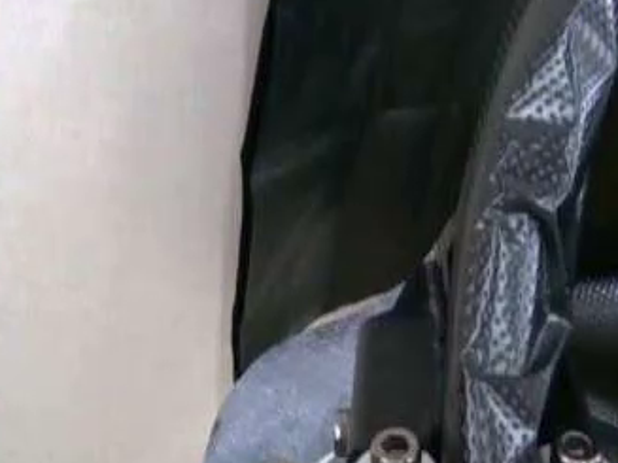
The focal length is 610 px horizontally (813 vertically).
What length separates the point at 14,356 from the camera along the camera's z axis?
1.310ft

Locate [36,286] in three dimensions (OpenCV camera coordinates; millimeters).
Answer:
(-157, 25, 381)

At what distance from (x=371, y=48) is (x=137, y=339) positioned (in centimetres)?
21.8

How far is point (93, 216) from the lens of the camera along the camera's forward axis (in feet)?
1.211

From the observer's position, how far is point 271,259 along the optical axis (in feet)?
1.081

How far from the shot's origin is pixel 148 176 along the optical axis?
0.366 metres

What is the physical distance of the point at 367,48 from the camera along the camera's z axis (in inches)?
11.58

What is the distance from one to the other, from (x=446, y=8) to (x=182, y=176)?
0.167 meters

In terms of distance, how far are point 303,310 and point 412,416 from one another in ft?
0.840

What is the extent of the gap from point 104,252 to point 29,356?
2.95 inches

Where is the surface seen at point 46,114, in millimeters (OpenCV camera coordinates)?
(-132, -44, 339)

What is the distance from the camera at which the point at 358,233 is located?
1.146 ft

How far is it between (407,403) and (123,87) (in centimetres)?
27.4

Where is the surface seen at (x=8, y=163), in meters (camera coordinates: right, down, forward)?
(-0.155, -0.025, 0.347)

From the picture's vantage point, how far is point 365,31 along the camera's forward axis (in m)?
0.290

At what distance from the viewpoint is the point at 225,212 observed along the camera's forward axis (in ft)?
1.272

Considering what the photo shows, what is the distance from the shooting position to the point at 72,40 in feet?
1.073
